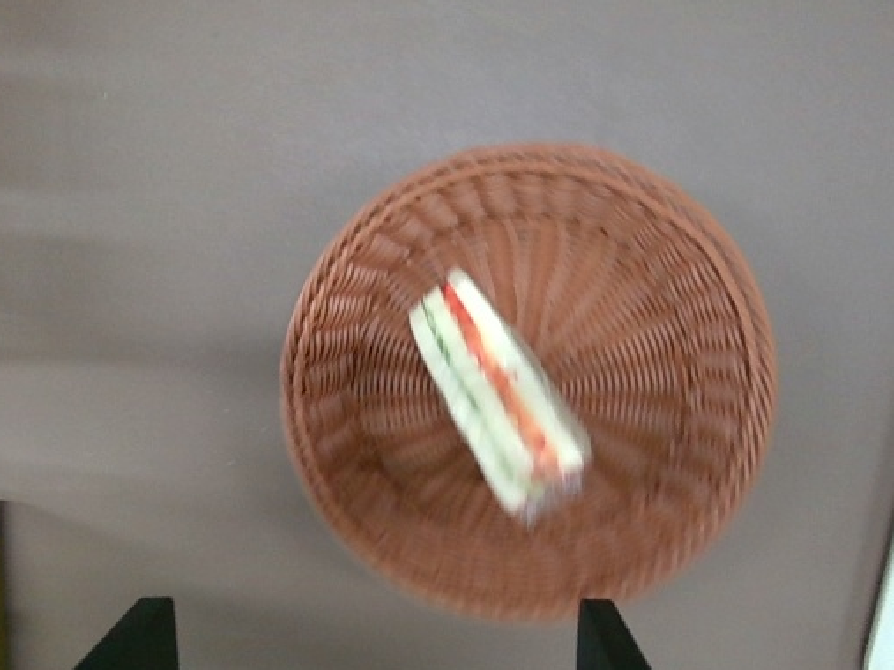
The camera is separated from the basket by 42.8 centimeters.
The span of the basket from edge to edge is 28.9 centimeters.
